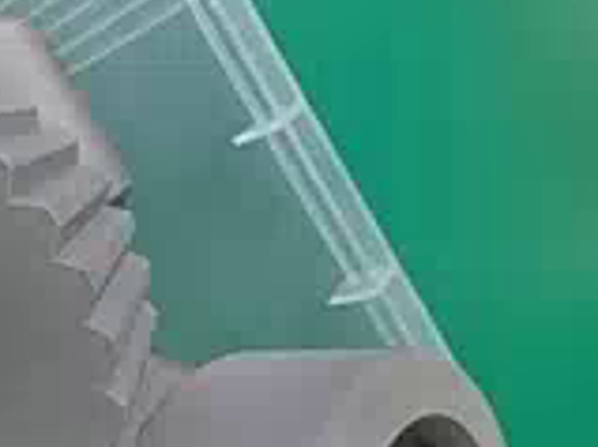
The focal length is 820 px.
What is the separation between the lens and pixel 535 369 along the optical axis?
1.705ft

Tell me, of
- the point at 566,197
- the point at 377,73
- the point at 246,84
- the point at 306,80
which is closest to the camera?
the point at 246,84

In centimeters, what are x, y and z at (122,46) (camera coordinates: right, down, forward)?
(-4.4, -4.4, 20.1)

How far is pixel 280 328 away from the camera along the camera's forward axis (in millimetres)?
226

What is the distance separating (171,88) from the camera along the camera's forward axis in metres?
0.199

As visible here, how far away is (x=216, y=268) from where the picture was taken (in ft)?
0.740

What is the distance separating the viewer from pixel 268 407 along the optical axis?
15.8 cm

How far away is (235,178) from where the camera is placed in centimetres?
20.5

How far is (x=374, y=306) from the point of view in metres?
0.205

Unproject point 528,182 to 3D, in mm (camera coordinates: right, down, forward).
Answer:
(158, -29, 564)

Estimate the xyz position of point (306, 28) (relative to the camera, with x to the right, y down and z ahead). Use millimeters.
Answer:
(4, -107, 435)

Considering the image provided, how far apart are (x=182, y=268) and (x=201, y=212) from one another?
0.024 meters

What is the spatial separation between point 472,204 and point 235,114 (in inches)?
13.37

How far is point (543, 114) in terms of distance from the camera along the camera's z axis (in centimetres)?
60.1

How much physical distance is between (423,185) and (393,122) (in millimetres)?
42

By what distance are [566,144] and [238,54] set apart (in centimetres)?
48.1

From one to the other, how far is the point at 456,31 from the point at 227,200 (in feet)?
1.234

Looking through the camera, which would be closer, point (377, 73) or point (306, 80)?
point (306, 80)

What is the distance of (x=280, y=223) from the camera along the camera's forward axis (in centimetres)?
20.5

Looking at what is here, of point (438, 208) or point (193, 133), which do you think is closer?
point (193, 133)

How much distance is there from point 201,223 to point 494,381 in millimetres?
316

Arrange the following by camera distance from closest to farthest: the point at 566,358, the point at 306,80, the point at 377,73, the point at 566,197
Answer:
1. the point at 306,80
2. the point at 377,73
3. the point at 566,358
4. the point at 566,197

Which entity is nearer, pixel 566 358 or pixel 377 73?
pixel 377 73
